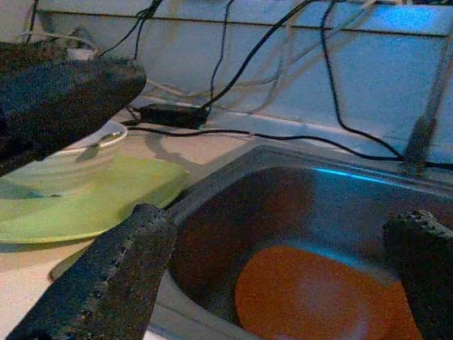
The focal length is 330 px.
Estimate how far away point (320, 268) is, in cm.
51.2
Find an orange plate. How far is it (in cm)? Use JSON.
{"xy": [305, 302], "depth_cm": 45.1}
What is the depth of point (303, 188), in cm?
52.5
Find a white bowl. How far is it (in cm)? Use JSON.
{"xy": [66, 172], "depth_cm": 33.9}
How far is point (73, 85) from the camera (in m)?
0.11
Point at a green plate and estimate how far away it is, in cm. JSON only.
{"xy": [132, 182], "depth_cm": 41.1}
